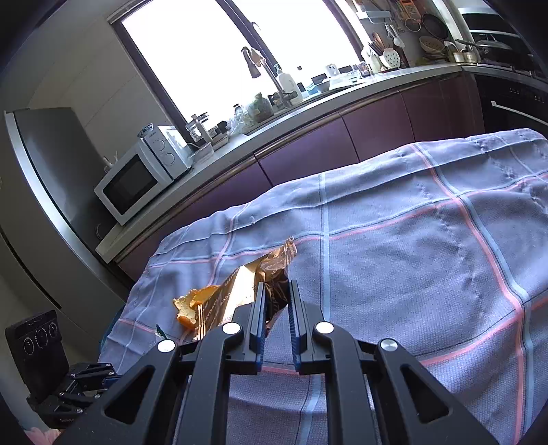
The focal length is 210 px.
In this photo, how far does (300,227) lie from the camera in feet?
0.91

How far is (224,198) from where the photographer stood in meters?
0.69

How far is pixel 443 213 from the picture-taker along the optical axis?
16.8cm

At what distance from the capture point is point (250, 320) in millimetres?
87

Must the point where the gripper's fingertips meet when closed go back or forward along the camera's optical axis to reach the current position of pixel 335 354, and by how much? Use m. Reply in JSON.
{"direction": "back", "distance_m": 0.067}

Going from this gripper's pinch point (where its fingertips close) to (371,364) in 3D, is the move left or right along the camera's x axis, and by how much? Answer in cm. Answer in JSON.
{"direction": "right", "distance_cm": 3.4}

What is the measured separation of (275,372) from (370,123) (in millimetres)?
832

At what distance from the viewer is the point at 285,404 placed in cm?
12.3

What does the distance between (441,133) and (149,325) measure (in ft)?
4.43

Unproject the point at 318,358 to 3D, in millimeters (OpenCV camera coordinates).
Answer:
(15, 43, 65)

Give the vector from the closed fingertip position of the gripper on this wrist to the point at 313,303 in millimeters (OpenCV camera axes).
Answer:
(34, 25, 59)

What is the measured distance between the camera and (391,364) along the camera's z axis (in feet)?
0.17

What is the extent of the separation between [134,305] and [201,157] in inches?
28.29

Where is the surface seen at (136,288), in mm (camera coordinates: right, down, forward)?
(-326, 120, 407)

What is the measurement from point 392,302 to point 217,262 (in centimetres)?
25.5

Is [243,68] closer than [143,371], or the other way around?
[143,371]

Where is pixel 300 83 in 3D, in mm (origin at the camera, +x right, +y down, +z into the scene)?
(146, -899, 981)

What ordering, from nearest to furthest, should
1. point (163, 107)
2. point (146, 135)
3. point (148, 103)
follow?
point (146, 135) → point (148, 103) → point (163, 107)

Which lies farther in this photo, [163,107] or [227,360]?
[163,107]

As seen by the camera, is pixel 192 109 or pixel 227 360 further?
pixel 192 109

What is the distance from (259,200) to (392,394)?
0.38 meters

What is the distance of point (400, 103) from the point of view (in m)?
0.63

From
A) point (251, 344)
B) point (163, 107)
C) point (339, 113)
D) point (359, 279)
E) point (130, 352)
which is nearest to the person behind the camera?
point (251, 344)

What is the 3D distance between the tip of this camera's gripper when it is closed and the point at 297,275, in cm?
9.7

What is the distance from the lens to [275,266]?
4.86 inches

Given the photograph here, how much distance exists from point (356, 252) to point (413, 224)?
7.1 cm

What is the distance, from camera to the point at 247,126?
1029 mm
